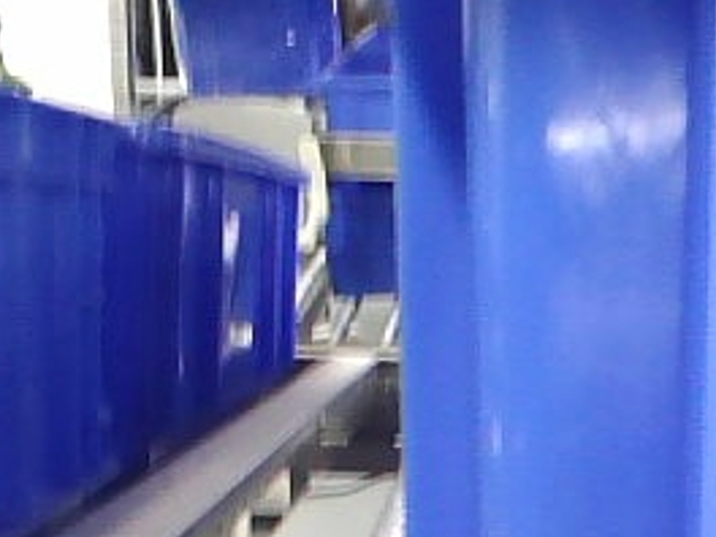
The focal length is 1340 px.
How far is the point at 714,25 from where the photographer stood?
17.0 cm

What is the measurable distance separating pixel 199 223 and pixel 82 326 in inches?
7.56

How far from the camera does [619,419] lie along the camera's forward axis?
189mm

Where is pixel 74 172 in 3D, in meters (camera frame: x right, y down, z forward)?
(-0.114, -0.039, 0.553)

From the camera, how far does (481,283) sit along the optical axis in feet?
0.627

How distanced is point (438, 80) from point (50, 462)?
1.199 feet

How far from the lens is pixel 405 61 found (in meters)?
0.197

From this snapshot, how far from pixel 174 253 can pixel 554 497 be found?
0.530m

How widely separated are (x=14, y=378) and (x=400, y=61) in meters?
0.329

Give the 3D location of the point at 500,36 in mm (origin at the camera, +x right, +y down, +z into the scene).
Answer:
(19, -32, 183)

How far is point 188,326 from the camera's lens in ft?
2.394

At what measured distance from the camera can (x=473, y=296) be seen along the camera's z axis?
0.652 ft

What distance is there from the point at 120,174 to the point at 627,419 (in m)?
0.452

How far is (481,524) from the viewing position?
199mm

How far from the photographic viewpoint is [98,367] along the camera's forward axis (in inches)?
23.21

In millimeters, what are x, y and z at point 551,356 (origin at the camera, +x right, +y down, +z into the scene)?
(28, 13, 189)

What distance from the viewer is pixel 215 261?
778 mm
